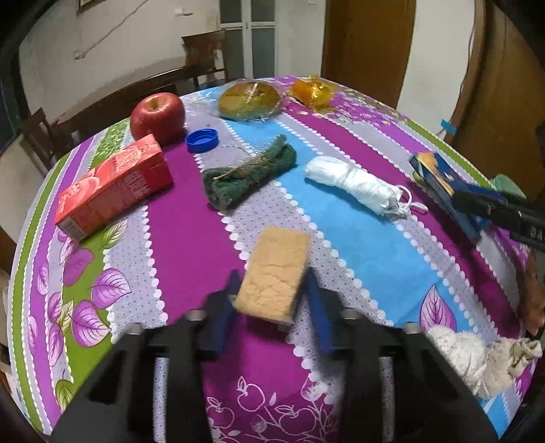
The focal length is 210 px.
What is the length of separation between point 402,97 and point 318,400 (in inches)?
68.15

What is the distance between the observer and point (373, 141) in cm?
24.0

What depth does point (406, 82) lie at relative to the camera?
3.294ft

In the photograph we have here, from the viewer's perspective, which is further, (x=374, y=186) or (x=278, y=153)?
(x=278, y=153)

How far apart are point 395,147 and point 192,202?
0.26 meters

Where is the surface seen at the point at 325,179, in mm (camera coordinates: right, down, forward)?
(44, -40, 171)

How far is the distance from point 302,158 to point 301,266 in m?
0.14

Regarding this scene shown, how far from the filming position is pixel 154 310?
11.4 cm

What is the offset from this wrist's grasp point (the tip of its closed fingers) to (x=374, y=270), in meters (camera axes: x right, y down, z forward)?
(0.070, -0.004, 0.001)

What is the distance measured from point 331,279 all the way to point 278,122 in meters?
0.23

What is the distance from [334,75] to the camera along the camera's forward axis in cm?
168.6

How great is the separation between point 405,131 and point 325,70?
1968 mm

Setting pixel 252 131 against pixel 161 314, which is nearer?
pixel 161 314

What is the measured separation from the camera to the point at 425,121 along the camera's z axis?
1.04 metres

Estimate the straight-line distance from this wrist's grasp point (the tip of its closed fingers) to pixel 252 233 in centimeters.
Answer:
3.9

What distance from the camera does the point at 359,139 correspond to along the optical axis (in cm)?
24.1

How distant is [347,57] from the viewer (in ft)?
4.88

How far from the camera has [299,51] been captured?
1739 millimetres

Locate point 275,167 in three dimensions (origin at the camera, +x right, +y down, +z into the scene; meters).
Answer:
(0.001, -0.052, 0.181)

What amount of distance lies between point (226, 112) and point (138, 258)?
234 mm

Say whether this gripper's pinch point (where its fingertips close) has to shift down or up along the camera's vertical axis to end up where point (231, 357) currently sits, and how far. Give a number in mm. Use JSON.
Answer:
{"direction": "down", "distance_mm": 40}

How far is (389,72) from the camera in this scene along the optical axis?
1.22 m

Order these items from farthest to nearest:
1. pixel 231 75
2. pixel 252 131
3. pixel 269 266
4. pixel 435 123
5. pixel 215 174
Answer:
pixel 231 75 > pixel 435 123 > pixel 252 131 > pixel 215 174 > pixel 269 266

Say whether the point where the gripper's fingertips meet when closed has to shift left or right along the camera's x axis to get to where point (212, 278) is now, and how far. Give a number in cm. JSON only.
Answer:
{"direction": "left", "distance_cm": 4.0}

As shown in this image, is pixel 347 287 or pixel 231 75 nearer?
pixel 347 287

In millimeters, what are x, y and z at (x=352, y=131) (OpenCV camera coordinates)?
(108, -132, 254)

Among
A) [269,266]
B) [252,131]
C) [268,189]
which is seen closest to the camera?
[269,266]
